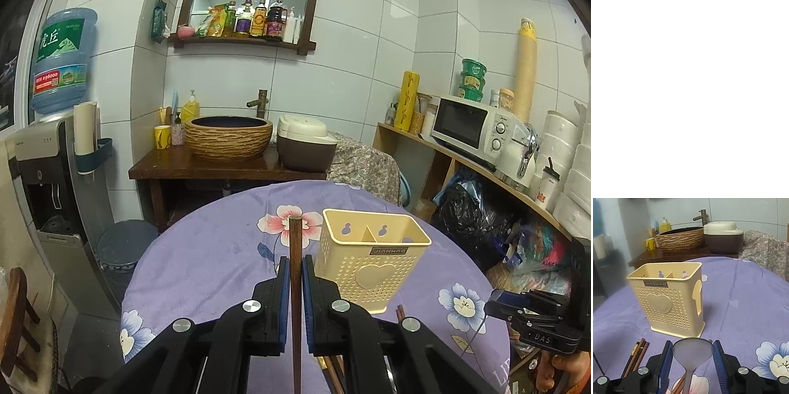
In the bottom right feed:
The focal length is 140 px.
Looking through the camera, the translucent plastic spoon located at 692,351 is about 116 mm away.
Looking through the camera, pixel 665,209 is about 1120 mm away.
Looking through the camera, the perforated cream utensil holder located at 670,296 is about 247 mm away.
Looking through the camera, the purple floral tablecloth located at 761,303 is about 366 mm away.
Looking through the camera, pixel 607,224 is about 887 mm away.
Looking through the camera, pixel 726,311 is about 362 mm away.
